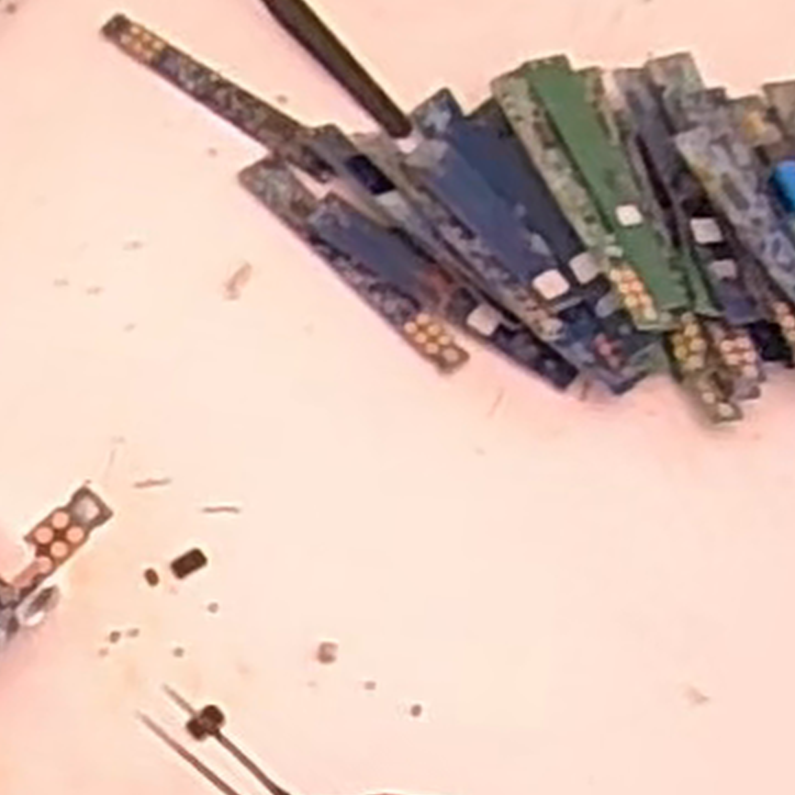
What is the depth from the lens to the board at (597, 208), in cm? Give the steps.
Edge pixels: (519, 68), (695, 368)
Actual size parallel to the image plane ≈ 11.0 cm
Size in pixels = sqrt((695 - 519)^2 + (368 - 68)^2) = 348 px
Focal length ≈ 1610 px
Depth = focal length * actual size / size in pixels = 1610 * 11.0 / 348 = 50.9 cm
